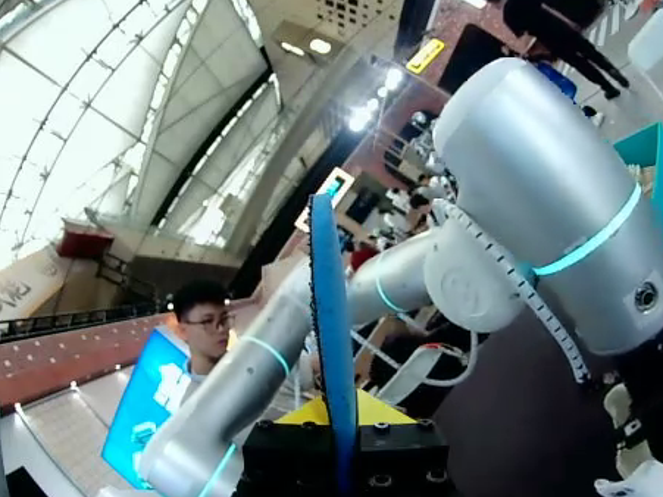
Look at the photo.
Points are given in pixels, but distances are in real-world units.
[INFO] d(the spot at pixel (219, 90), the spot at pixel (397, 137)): 3.86 meters.
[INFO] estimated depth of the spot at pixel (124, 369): 2.86 meters.
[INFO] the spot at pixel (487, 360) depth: 0.76 meters.
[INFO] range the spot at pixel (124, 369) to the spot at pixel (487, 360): 3.76 meters.
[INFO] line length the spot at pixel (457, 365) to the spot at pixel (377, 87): 6.28 meters.
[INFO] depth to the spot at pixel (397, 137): 6.40 meters.
